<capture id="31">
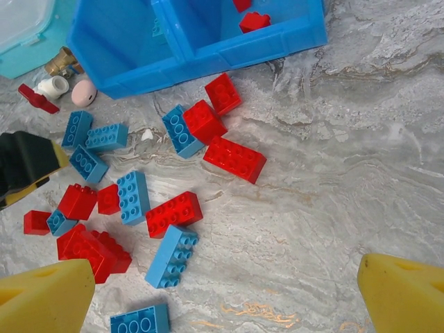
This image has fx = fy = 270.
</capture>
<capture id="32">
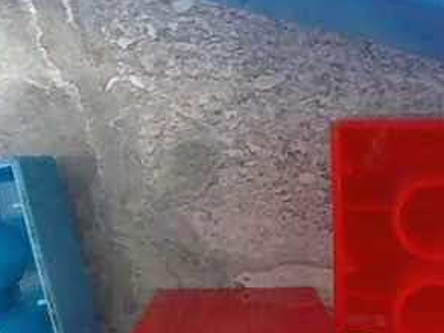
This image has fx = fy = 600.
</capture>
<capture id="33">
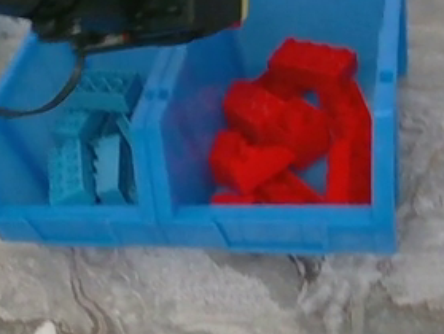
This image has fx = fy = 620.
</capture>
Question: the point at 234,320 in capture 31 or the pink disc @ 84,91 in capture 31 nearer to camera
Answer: the point at 234,320 in capture 31

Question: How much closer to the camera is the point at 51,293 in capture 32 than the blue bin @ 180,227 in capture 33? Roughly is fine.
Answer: 326 millimeters

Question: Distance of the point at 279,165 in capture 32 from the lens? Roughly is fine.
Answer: about 118 millimeters

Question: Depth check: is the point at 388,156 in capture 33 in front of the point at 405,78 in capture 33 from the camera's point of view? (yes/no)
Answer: yes

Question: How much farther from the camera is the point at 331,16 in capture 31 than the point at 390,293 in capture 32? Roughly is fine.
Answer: 218 millimeters

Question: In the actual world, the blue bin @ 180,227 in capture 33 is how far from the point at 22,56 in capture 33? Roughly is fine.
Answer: about 217 millimeters

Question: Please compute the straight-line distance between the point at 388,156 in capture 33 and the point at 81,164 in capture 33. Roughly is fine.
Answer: about 244 millimeters

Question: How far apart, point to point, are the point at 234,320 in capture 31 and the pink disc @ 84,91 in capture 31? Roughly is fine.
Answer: about 423 millimeters

